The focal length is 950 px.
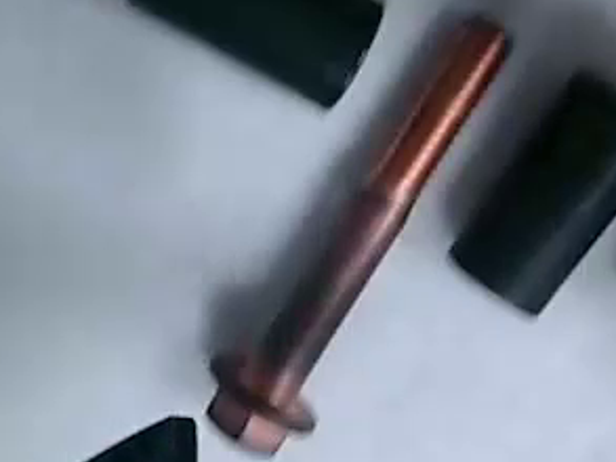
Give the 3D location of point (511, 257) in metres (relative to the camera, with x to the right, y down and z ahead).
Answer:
(0.030, 0.004, 0.144)

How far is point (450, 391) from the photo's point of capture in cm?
16.3

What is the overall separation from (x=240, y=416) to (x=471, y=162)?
54mm

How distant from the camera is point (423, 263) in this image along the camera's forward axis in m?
0.156

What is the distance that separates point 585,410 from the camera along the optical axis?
0.165 metres

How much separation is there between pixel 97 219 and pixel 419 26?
5.8cm

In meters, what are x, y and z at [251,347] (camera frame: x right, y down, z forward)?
(-0.010, 0.020, 0.159)

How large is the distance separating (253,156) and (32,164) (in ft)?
0.114

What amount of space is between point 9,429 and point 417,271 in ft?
0.246

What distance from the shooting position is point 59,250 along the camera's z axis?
153 millimetres

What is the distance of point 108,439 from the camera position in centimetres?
16.2

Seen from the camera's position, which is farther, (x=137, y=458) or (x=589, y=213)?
(x=589, y=213)

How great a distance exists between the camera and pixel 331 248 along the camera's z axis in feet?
0.487

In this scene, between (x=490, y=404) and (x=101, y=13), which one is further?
(x=490, y=404)

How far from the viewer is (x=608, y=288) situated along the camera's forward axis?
0.159 m

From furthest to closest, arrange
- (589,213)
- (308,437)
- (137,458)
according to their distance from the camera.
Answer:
(308,437)
(589,213)
(137,458)

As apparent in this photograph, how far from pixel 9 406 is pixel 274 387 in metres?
0.047

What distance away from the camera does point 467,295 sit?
15.8cm

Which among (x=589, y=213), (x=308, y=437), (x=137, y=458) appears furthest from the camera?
(x=308, y=437)

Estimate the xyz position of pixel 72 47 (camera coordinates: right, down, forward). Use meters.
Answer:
(-0.036, -0.028, 0.144)

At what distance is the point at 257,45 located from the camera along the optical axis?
0.133 m

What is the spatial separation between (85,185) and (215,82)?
26 mm
